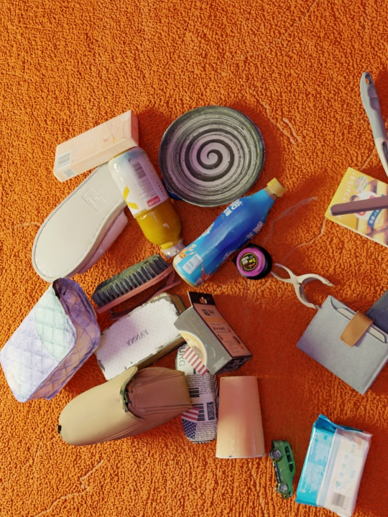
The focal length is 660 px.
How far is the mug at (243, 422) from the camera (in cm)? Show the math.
Edges: (240, 375), (240, 458)
Real size parallel to the image plane ≈ 13.0 cm
Size in pixels = 458 − 375 = 83 px
Distance = focal length × real size ÷ size in pixels = 660 × 13.0 ÷ 83 = 103.4 cm
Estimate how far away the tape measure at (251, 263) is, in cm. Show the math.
Edges: (239, 251), (269, 273)
Real size parallel to the image plane ≈ 5.9 cm
Size in pixels = √((269 − 239)² + (273 − 251)²) = 37 px
Distance = focal length × real size ÷ size in pixels = 660 × 5.9 ÷ 37 = 105.2 cm
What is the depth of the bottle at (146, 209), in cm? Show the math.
Edges: (122, 152), (175, 255)
Real size parallel to the image plane ≈ 19.2 cm
Size in pixels = √((175 − 122)² + (255 − 152)²) = 116 px
Distance = focal length × real size ÷ size in pixels = 660 × 19.2 ÷ 116 = 109.2 cm
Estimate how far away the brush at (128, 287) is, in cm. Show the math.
Edges: (94, 304), (172, 266)
Real size parallel to the image plane ≈ 14.5 cm
Size in pixels = √((172 − 94)² + (304 − 266)²) = 87 px
Distance = focal length × real size ÷ size in pixels = 660 × 14.5 ÷ 87 = 110.0 cm
